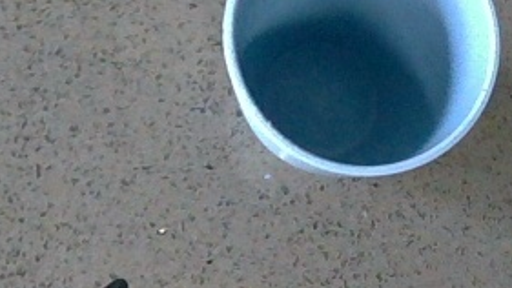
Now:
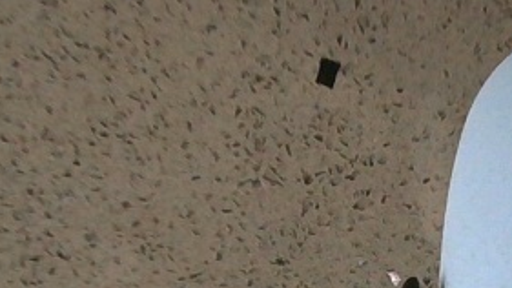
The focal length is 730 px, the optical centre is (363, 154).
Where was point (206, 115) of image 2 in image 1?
[177, 60]
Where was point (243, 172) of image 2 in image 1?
[194, 101]
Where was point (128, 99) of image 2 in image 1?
[124, 39]
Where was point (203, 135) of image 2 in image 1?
[171, 72]
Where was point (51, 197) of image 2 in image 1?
[52, 95]
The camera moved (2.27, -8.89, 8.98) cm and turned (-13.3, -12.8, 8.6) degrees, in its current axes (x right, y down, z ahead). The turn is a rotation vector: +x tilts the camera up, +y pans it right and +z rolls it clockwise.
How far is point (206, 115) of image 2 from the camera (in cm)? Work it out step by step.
Same point in image 1: (177, 60)
Lens distortion: small
With the camera's turn undone = (177, 60) rotated by (13.3, 12.8, -8.6) degrees = (314, -97)
Disparity in y = -97 - 115 = -212 px
Pixels from centre = -97 - 154 = -251 px
Depth = (focal length × move down - pixels from centre × move ahead) / disparity = (730 × (-8.89) - (-251) × 8.98) / (-212) = (-6489.7 - (-2253.98)) / (-212) = -4235.72 / (-212) = 20.0 cm
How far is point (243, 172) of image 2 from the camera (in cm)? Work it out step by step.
Same point in image 1: (194, 101)
Lens distortion: small
With the camera's turn undone = (194, 101) rotated by (13.3, 12.8, -8.6) degrees = (338, -57)
Disparity in y = -57 - 172 = -229 px
Pixels from centre = -57 - 154 = -211 px
Depth = (focal length × move down - pixels from centre × move ahead) / disparity = (730 × (-8.89) - (-211) × 8.98) / (-229) = (-6489.7 - (-1894.78)) / (-229) = -4594.92 / (-229) = 20.1 cm
